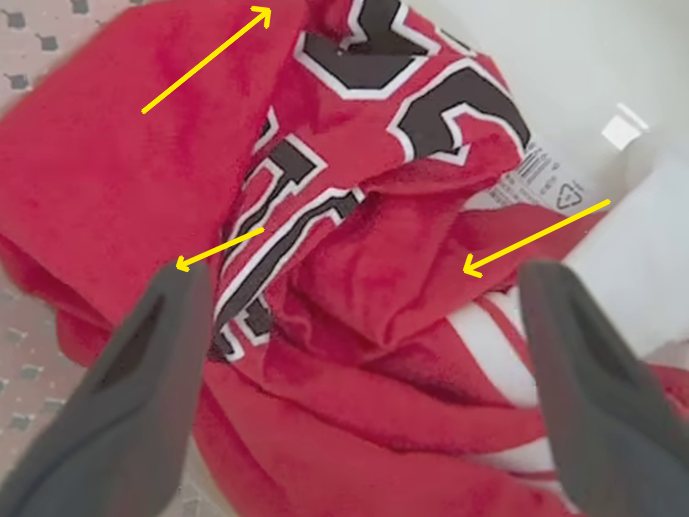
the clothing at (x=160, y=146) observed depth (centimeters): 20.0
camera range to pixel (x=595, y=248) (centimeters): 20.4
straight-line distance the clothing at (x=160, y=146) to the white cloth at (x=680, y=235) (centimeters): 14.0
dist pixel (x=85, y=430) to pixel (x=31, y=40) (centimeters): 13.8
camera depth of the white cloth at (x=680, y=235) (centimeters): 21.0
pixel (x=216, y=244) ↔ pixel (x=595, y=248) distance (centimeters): 9.9
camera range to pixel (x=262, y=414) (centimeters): 19.5
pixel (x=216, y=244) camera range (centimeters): 20.4
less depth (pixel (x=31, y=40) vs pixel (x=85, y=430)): pixel (x=85, y=430)
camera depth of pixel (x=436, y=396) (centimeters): 20.0
